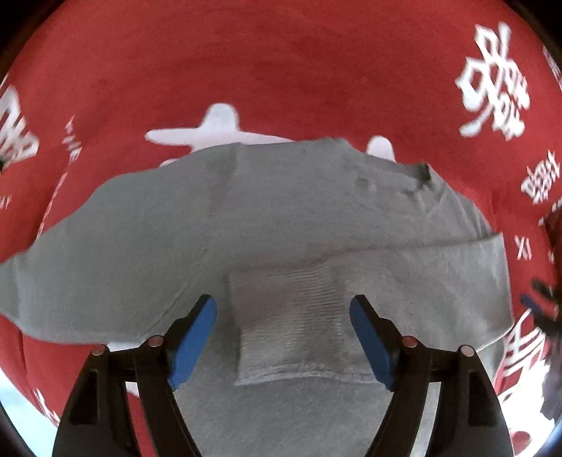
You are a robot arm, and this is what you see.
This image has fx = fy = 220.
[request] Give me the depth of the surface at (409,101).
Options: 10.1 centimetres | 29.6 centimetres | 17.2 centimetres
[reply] 17.2 centimetres
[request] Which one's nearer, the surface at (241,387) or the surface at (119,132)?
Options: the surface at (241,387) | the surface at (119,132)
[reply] the surface at (241,387)
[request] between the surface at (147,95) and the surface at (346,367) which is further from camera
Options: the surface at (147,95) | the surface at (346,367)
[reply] the surface at (147,95)
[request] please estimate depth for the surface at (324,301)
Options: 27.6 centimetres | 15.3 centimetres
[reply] 15.3 centimetres
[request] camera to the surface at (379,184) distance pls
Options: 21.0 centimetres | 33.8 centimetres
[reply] 21.0 centimetres
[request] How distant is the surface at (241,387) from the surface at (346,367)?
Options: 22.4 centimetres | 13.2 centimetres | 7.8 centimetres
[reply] 7.8 centimetres
